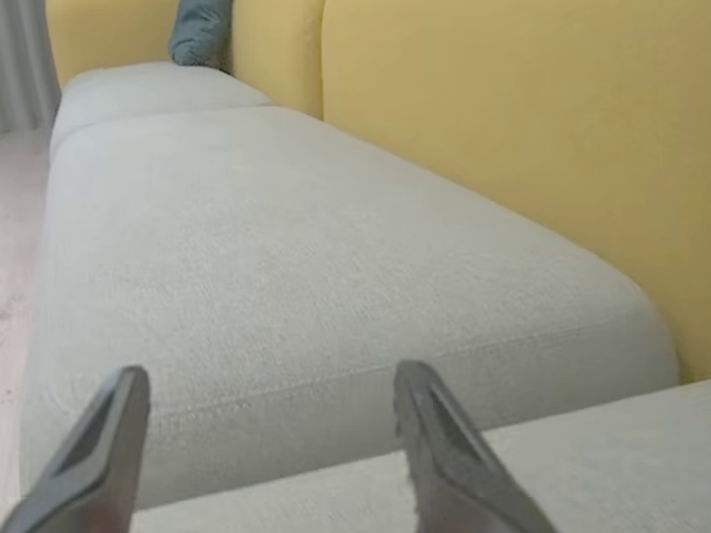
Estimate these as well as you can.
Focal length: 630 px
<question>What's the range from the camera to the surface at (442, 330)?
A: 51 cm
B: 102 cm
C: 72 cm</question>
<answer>A</answer>
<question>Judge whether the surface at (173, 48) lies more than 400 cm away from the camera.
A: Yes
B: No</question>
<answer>B</answer>
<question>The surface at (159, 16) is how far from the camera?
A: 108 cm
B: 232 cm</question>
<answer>B</answer>
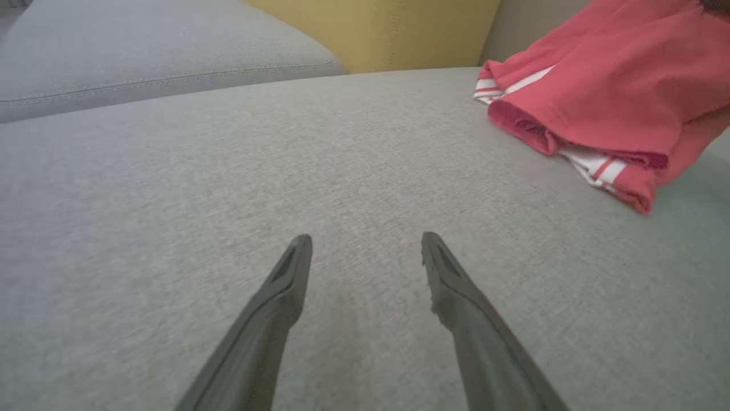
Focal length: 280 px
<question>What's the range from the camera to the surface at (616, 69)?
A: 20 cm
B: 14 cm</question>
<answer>A</answer>
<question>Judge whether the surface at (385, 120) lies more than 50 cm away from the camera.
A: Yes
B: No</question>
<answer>B</answer>
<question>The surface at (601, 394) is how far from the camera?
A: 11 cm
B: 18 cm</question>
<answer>A</answer>
